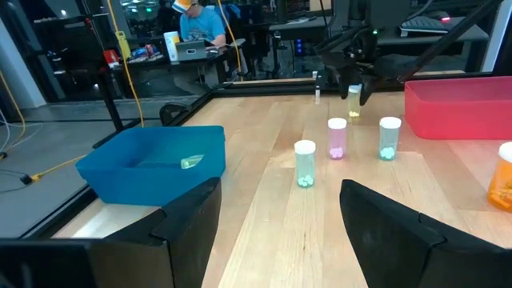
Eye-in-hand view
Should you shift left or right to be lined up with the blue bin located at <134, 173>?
Left, no doubt.
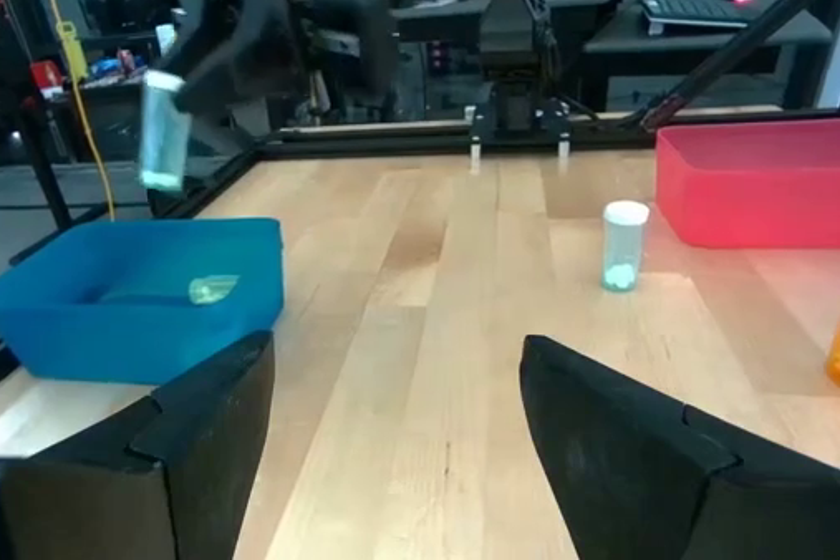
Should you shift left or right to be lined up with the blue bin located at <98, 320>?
Left, no doubt.
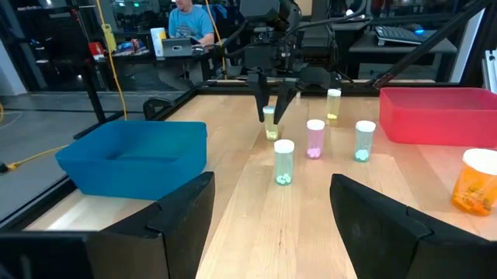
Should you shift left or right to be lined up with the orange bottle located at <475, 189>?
Right, no doubt.
